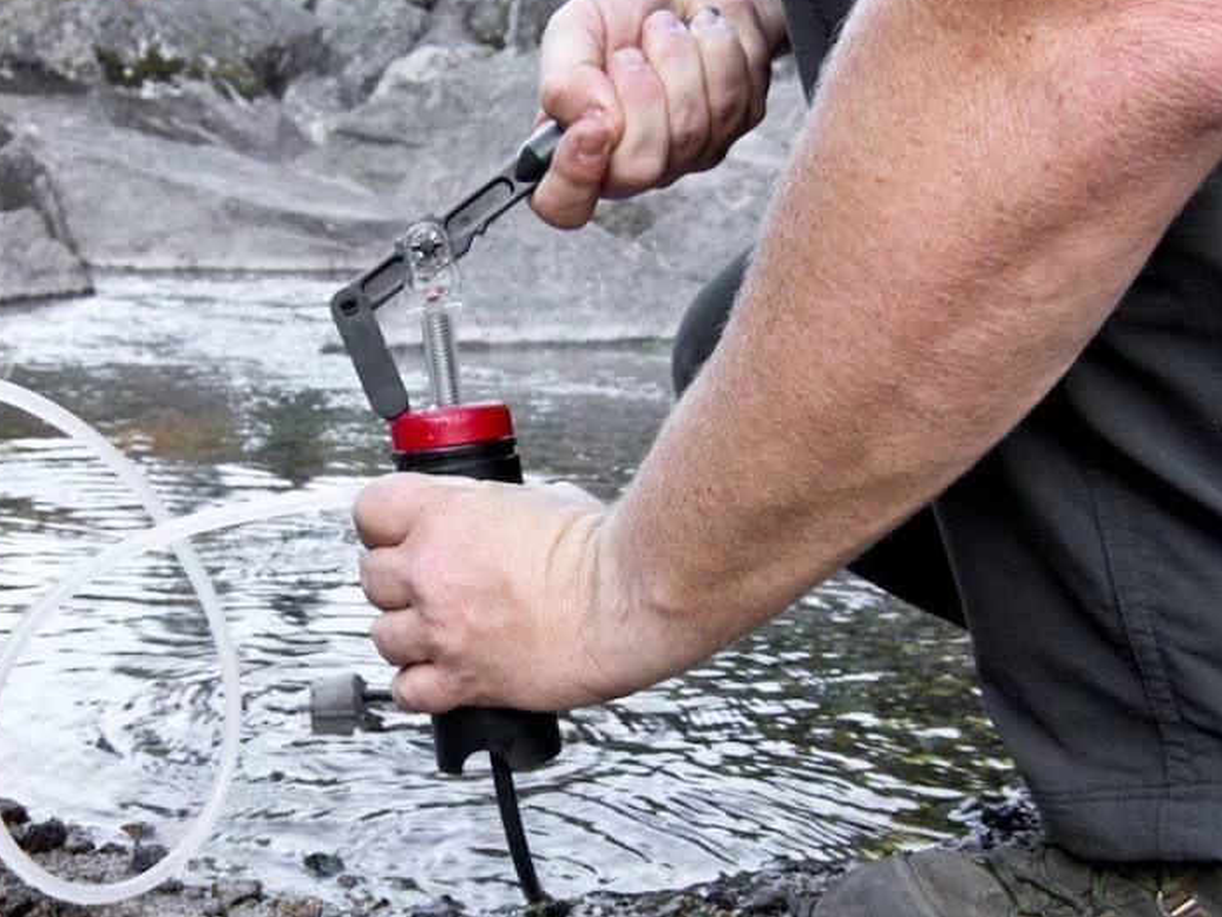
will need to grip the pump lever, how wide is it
about 2.3 cm

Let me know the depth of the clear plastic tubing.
about 88.3 cm

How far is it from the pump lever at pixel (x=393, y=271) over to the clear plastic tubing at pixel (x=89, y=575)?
about 17.3 cm

